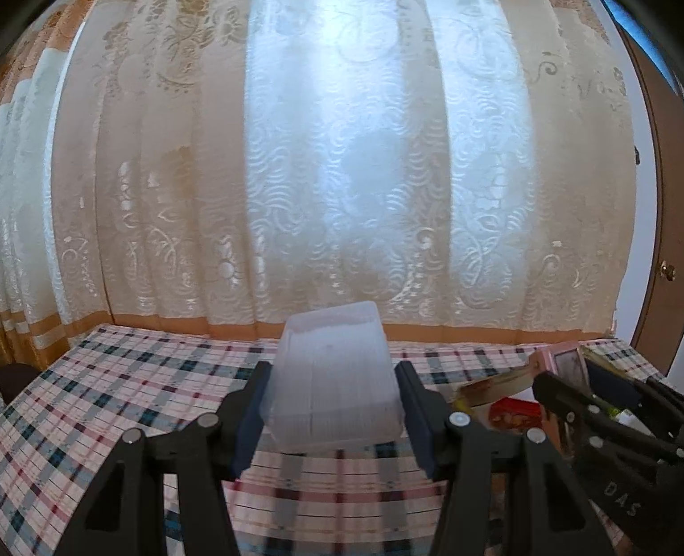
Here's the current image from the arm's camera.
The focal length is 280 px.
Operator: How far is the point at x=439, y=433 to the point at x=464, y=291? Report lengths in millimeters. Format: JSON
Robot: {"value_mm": 350}
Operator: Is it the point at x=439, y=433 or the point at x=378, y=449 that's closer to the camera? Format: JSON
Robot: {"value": "point at x=439, y=433"}
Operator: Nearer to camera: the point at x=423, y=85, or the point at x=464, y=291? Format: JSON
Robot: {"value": "point at x=423, y=85"}
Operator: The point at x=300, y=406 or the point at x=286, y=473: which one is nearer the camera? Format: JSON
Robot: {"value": "point at x=300, y=406"}
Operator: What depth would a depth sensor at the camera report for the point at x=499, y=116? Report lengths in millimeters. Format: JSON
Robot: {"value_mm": 278}
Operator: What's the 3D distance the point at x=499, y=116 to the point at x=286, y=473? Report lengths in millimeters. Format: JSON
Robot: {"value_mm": 474}
